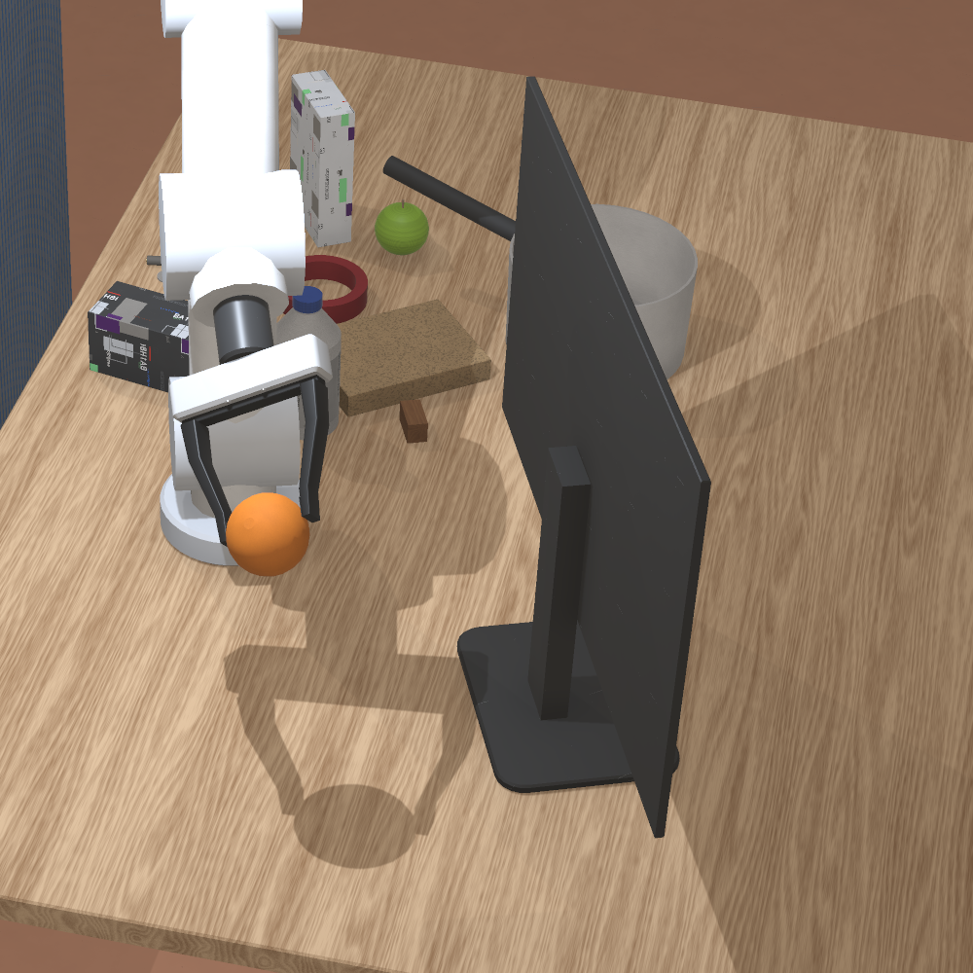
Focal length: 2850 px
What's the camera's distance to the box seen at 139,336? Answer in metres. Answer in JSON. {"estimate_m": 2.94}
Guess how far the monitor seen at 593,512 is from the lens. Answer in metres. Answer in JSON. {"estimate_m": 2.43}
Tell me which of point 116,940 and the block seen at 414,421 sits nearer to the lens. Answer in JSON. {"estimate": "point 116,940"}
i need the depth for point 135,58
Answer in metres. Answer in JSON. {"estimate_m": 5.03}
